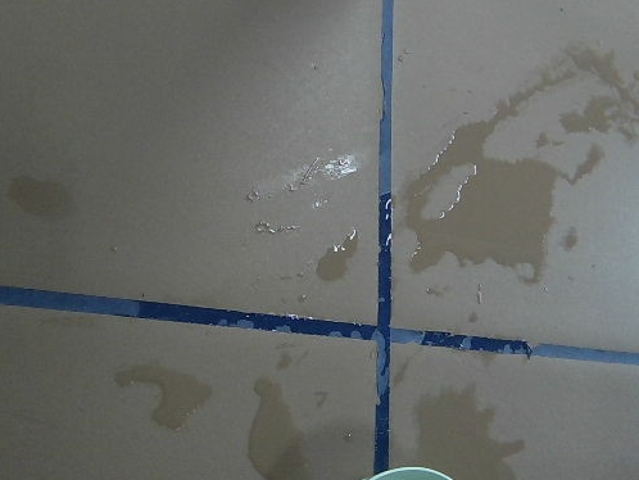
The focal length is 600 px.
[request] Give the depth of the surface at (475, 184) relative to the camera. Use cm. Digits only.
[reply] 47
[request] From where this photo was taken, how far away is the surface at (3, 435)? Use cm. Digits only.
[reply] 31
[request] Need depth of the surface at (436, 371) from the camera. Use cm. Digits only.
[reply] 42
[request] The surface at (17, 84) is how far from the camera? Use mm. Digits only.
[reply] 350
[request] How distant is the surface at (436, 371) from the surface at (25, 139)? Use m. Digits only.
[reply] 0.30
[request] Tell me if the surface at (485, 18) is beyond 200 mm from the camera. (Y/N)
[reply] Y
